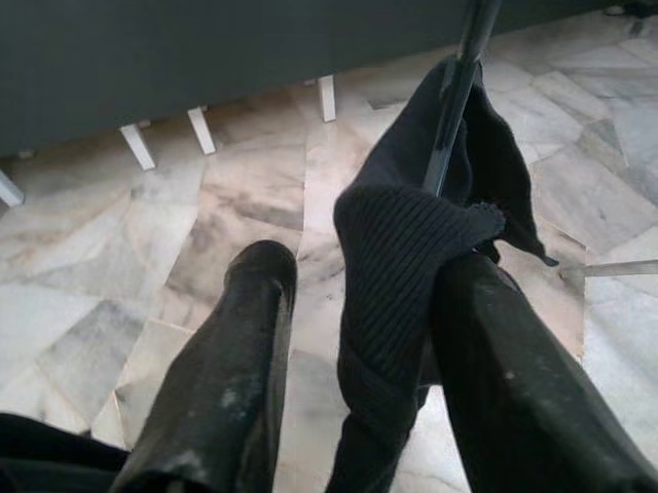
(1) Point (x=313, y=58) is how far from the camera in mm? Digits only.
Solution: 1024
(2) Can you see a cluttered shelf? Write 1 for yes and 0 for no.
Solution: 0
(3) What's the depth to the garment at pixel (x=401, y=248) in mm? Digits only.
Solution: 79
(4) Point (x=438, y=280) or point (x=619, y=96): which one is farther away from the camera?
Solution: point (x=619, y=96)
